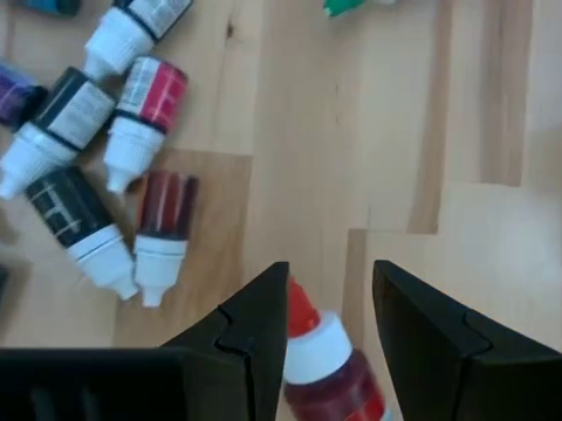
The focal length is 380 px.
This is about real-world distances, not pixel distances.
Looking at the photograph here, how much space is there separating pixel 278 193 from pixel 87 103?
74 mm

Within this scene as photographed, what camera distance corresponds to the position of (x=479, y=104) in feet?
0.568

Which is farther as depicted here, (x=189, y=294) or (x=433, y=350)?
(x=189, y=294)

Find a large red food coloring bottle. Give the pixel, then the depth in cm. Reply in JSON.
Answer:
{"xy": [326, 358], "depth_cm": 13.0}

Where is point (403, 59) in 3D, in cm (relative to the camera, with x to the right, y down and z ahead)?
(5.4, -6.7, 16.6)

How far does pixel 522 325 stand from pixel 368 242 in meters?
0.093

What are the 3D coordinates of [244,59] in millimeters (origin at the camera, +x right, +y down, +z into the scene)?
(-15, -61, 153)

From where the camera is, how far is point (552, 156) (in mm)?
181

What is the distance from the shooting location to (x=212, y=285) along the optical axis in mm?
152

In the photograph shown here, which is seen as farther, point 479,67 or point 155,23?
point 479,67

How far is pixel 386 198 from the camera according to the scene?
0.165 metres

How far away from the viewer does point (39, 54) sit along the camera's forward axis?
0.139m

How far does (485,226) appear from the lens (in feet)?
0.572

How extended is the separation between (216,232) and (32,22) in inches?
3.89

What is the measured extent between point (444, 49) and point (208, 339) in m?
0.167

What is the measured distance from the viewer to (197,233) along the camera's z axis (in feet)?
0.493

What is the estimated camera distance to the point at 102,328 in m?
0.144

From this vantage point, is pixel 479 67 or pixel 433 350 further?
pixel 479 67
